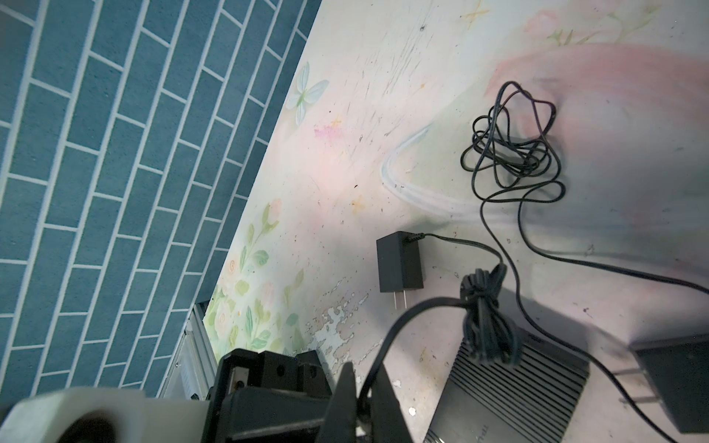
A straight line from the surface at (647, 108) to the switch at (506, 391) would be 7.7 inches long.
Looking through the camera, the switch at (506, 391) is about 6.3 inches away.
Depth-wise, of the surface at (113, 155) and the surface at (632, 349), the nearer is the surface at (632, 349).
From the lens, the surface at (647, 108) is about 6.3 inches away.
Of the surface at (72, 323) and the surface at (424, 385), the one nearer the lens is the surface at (424, 385).
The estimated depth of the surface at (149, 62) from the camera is 15.3 inches.
